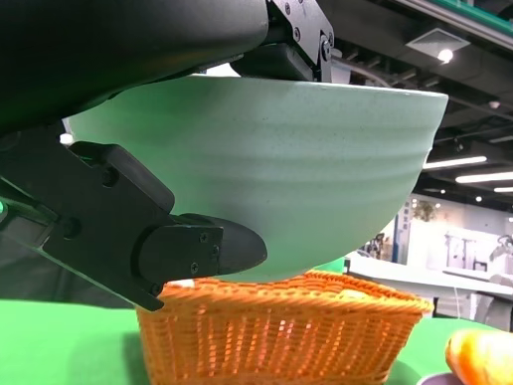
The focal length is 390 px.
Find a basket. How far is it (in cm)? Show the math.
Pixel: (280, 331)
Endpoints: (139, 328), (413, 328)
Size in the image = 413 − 139 = 274 px
True size ≈ 24.8 cm
Distance = focal length × true size ÷ size in the image = 390 × 24.8 ÷ 274 = 35.3 cm
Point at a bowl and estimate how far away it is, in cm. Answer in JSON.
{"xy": [280, 178], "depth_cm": 11.6}
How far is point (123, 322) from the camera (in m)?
0.464
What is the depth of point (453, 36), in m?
4.285
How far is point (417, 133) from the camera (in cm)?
13.4
